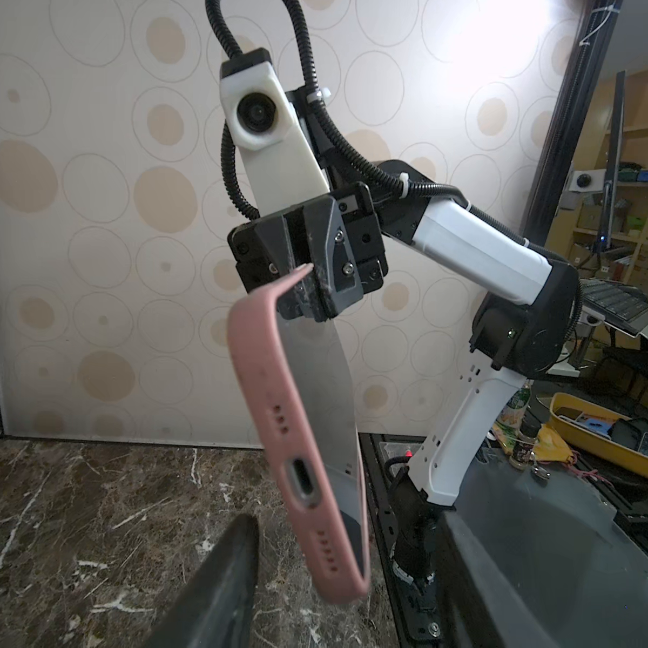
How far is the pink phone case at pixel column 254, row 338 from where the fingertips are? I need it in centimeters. 6 cm
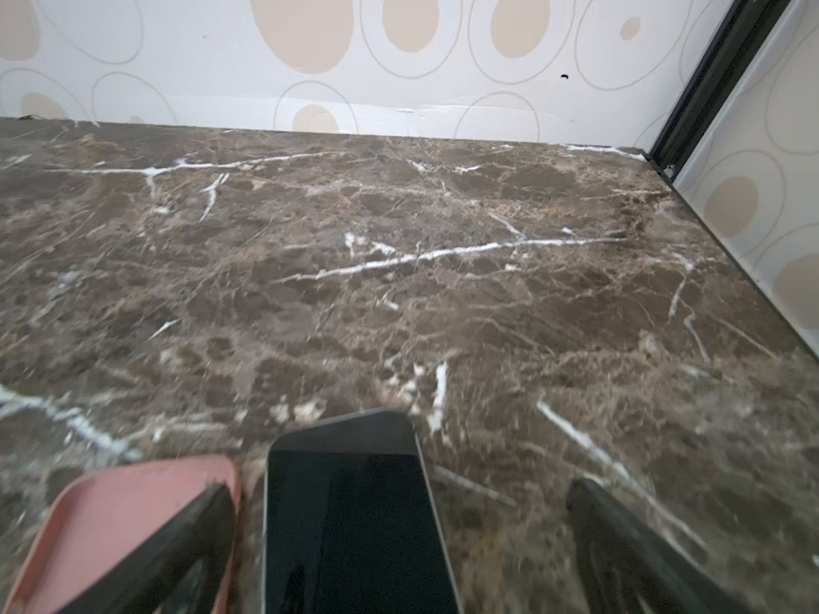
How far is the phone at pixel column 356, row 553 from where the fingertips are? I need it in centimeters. 6 cm
